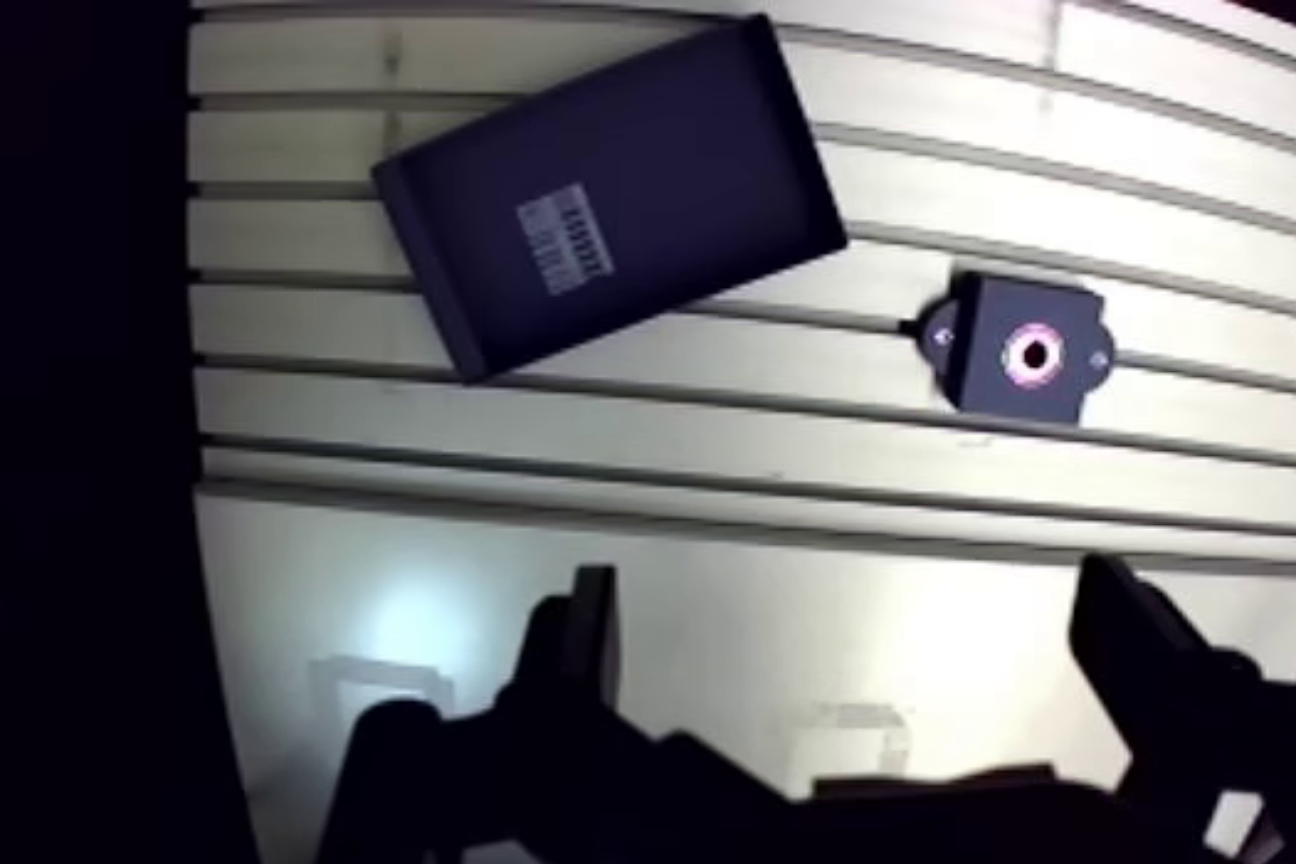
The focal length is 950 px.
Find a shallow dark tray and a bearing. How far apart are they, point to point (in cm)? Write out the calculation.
Shallow dark tray: pixel (606, 225), depth ≈ 47.4 cm
Bearing: pixel (1030, 351), depth ≈ 48.7 cm
Offset in the image plane ≈ 23.5 cm
Depth offset = 48.7 - 47.4 = 1.3 cm
Total distance = sqrt(offset in the image plane^2 + depth offset^2) = sqrt(23.5^2 + 1.3^2) = 23.5 cm
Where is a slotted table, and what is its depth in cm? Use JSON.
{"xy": [630, 504], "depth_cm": 54.0}
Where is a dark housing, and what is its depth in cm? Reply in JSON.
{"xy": [978, 371], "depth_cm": 48.6}
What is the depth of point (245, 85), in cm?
44.2
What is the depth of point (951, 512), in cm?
54.7
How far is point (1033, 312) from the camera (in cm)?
47.4
